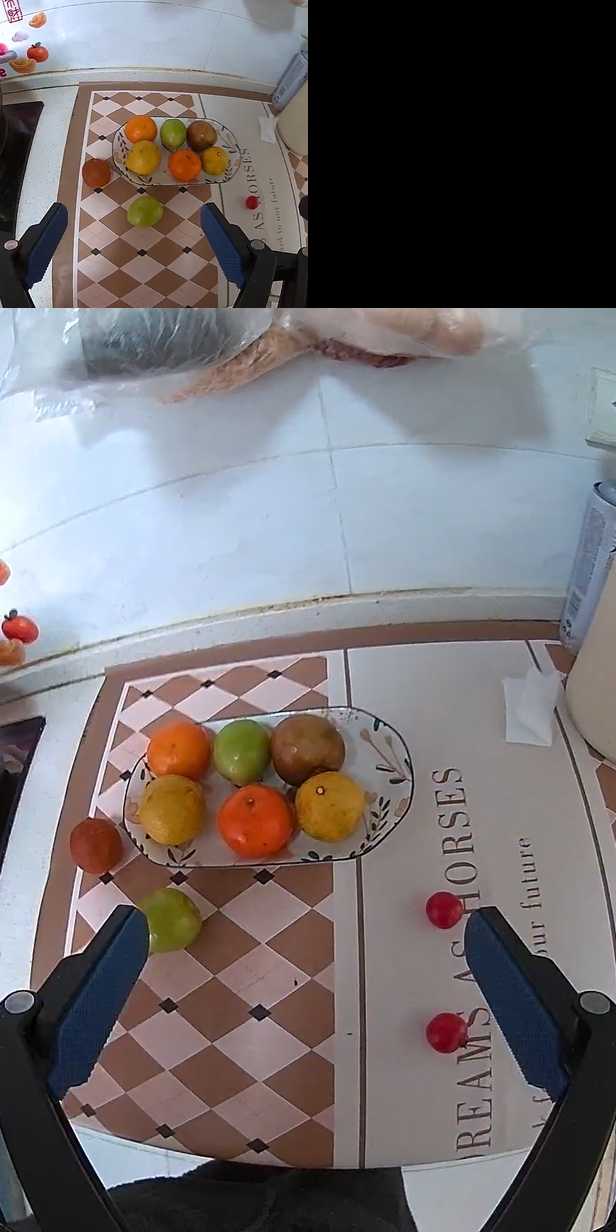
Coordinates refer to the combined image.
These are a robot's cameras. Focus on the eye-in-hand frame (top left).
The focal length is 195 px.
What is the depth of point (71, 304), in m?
0.261
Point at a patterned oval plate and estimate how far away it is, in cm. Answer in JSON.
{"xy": [234, 162], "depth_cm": 38.2}
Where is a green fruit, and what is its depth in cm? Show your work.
Position in the image: (145, 210)
Edges: (132, 224), (157, 199)
Size in the image = √((157 - 132)² + (224 - 199)²) = 35 px
Real size ≈ 6.0 cm
Depth = focal length × real size / size in the image = 195 × 6.0 / 35 = 33.4 cm
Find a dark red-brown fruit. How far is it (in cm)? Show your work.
Position in the image: (96, 172)
Edges: (94, 158), (99, 188)
Size in the image = √((99 - 94)² + (188 - 158)²) = 30 px
Real size ≈ 5.5 cm
Depth = focal length × real size / size in the image = 195 × 5.5 / 30 = 35.8 cm
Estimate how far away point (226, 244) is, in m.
0.077
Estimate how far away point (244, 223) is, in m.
0.339
